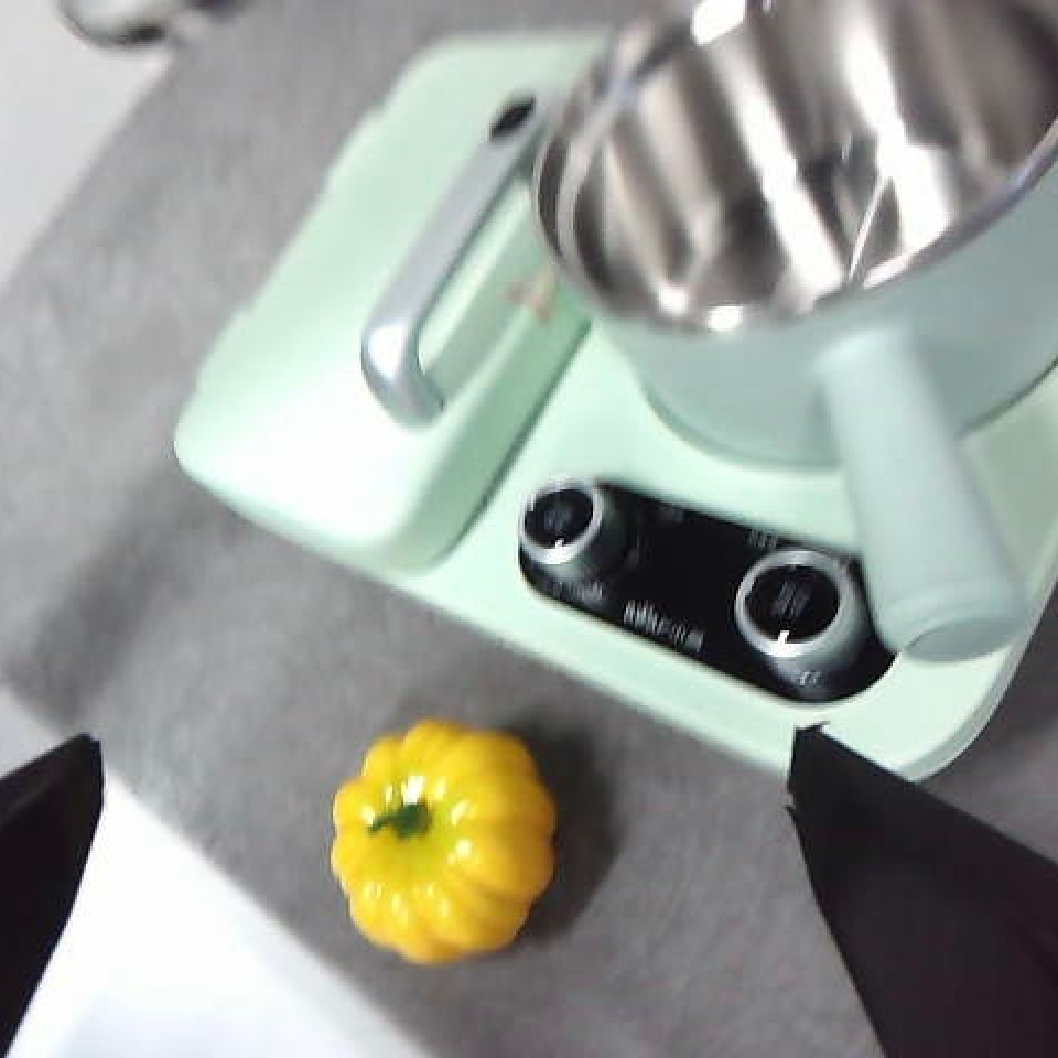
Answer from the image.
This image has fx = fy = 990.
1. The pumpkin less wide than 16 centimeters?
yep
